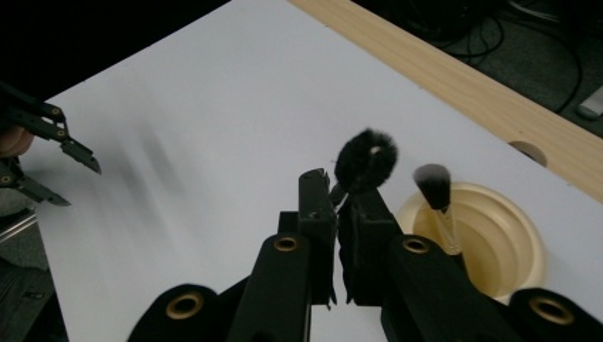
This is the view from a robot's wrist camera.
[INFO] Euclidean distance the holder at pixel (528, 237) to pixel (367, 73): 297 mm.
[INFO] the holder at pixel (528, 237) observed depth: 210 mm.
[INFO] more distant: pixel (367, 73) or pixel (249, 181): Pixel (367, 73).
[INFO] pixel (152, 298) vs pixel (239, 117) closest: Pixel (152, 298).
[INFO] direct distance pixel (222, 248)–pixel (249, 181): 85 mm.
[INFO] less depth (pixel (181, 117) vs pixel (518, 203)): Pixel (518, 203).
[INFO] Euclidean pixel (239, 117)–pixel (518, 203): 348 mm.
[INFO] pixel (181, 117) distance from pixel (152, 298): 251 mm.
